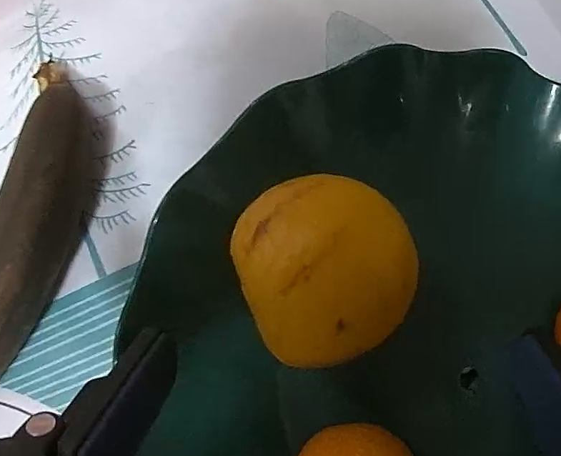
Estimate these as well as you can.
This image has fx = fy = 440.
Query: Of the two, the big yellow citrus located at column 326, row 269 and the spot at column 472, row 342, which one is farther back? Return JSON.
Result: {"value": "spot at column 472, row 342"}
Query: Point to a long dark cucumber-like fruit. Return JSON.
Result: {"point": [16, 244]}
Query: the depth at the dark green wavy plate located at column 487, row 130 (centimeters)? Return JSON.
Result: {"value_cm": 15}
